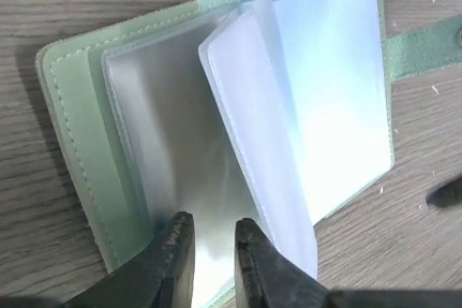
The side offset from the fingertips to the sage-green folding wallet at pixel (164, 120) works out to 0.014 m left.
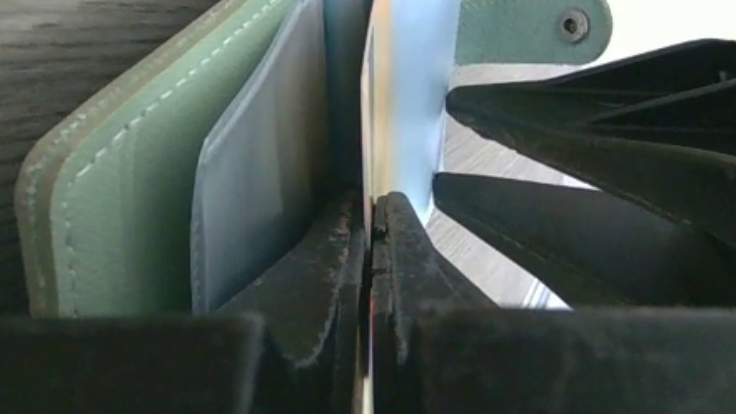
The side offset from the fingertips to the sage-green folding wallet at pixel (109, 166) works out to 0.027 m left.
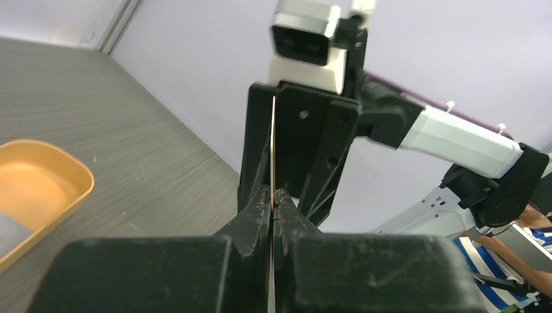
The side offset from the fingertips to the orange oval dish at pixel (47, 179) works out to 0.296 m left.
